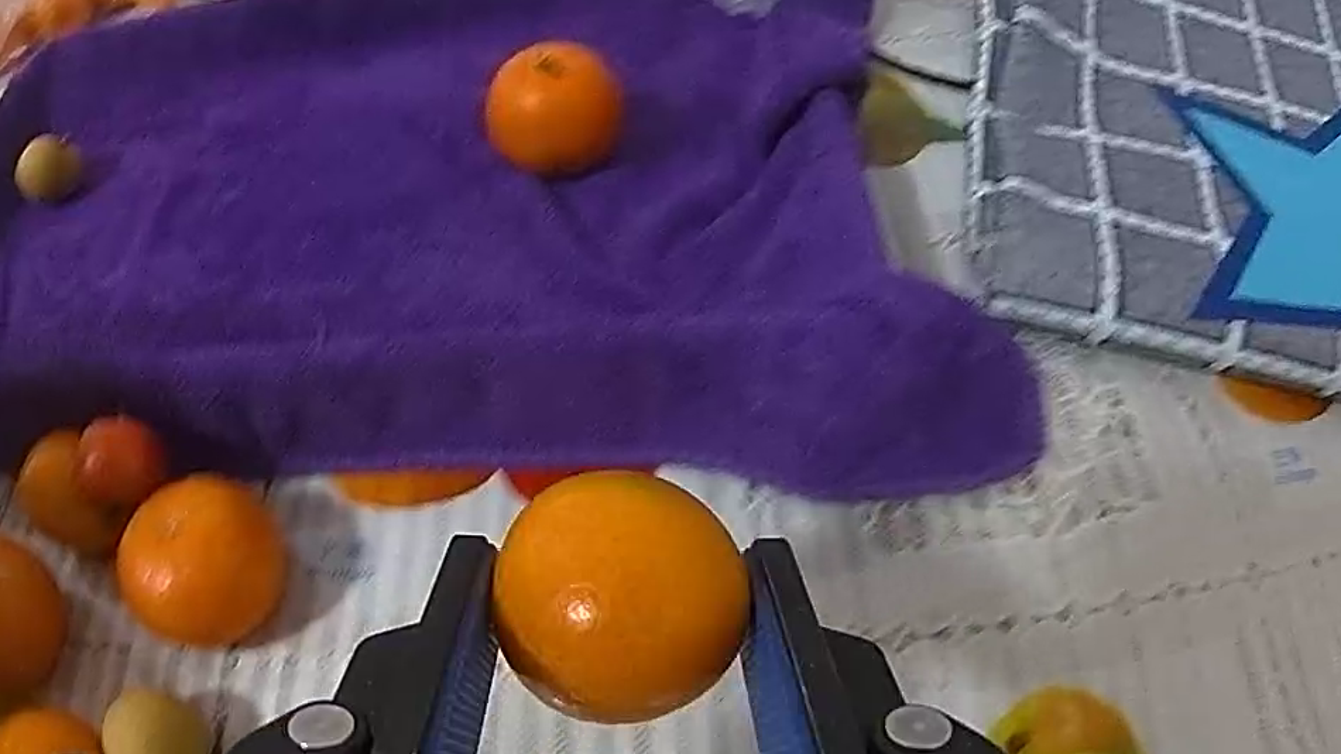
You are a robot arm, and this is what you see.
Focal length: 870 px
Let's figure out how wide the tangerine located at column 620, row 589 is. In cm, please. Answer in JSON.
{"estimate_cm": 3.1}
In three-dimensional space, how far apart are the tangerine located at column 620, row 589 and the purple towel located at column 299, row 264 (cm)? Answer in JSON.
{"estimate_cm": 19.2}
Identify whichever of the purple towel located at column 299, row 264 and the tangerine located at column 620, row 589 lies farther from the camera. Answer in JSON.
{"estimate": "purple towel"}
